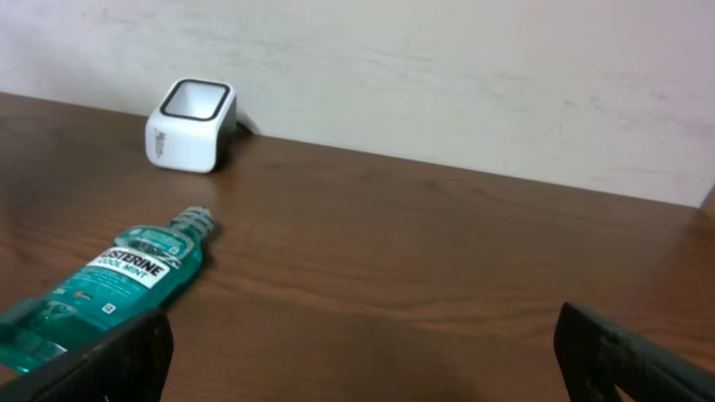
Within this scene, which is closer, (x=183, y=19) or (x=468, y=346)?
(x=468, y=346)

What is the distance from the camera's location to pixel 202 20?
528 mm

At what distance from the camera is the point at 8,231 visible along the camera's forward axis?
33.7cm

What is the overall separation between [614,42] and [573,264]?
0.305 metres

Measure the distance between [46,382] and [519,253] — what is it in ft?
1.403

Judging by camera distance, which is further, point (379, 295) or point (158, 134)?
point (158, 134)

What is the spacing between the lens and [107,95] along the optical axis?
593 mm

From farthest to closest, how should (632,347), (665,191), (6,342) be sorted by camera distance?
(665,191) > (6,342) > (632,347)

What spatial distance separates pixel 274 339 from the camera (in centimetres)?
28.0

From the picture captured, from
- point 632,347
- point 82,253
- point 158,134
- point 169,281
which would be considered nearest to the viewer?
point 632,347

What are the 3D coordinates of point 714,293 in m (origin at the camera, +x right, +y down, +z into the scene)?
(0.386, 0.100, 0.408)

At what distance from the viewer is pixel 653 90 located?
51.9cm

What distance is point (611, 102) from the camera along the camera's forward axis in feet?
1.739

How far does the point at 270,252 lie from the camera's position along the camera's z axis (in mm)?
363

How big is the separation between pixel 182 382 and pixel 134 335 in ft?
0.640

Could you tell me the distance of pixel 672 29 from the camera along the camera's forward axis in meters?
0.484

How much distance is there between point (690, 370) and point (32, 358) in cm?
29.8

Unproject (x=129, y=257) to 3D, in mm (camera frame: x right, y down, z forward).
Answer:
(-170, 42, 281)

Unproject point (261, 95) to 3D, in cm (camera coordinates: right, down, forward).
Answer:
(-14.3, -15.8, 57.1)

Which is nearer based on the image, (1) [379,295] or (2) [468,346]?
(2) [468,346]

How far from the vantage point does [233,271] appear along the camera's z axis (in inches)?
13.17

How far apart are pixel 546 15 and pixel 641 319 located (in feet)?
1.231

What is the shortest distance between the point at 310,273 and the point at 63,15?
0.543 meters
